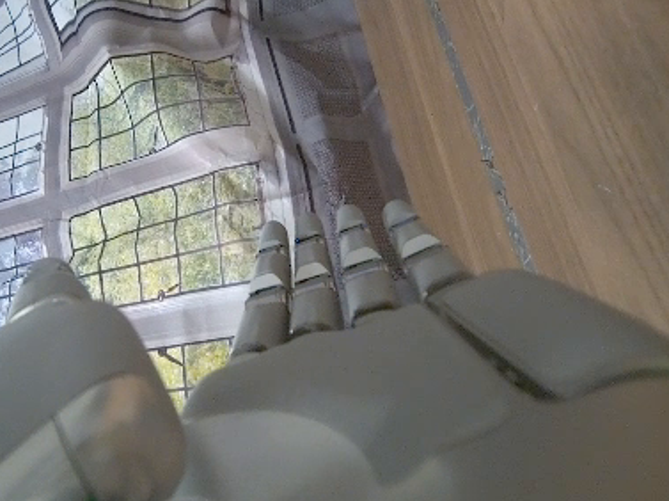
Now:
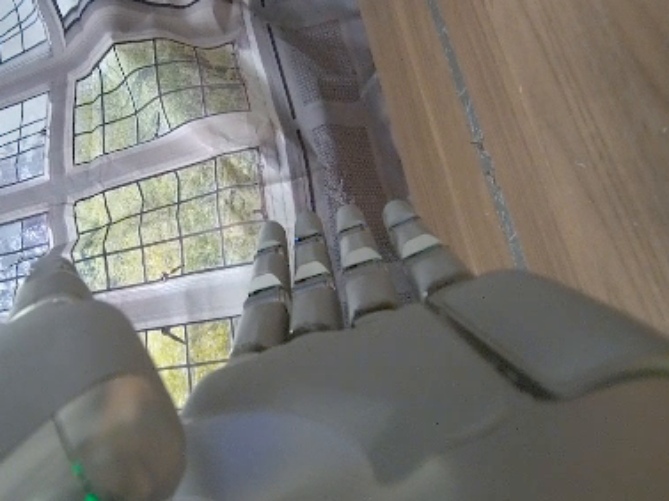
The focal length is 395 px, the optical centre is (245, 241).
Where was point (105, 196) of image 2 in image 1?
[101, 212]
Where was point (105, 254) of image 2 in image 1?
[100, 272]
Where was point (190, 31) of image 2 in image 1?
[188, 44]
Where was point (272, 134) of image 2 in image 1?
[271, 148]
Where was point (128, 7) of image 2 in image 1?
[126, 21]
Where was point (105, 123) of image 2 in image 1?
[102, 137]
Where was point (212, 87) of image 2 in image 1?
[210, 102]
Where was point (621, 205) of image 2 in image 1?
[655, 234]
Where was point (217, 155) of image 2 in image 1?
[215, 171]
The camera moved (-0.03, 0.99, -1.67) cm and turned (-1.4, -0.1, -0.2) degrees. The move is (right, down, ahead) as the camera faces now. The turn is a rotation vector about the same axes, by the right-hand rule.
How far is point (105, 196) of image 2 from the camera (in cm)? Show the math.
Same point in image 1: (101, 212)
Lens distortion: small
Corrected for the turn = (101, 212) rotated by (1.4, 0.1, 0.2) degrees = (102, 202)
Disparity in y = 202 - 196 = 6 px, too small to triangulate
Estimated depth ≈ 67.2 cm
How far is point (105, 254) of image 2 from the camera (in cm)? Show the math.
Same point in image 1: (100, 272)
Lens distortion: small
Corrected for the turn = (100, 272) rotated by (1.4, 0.1, 0.2) degrees = (101, 262)
Disparity in y = 262 - 254 = 8 px, too small to triangulate
Estimated depth ≈ 64.8 cm
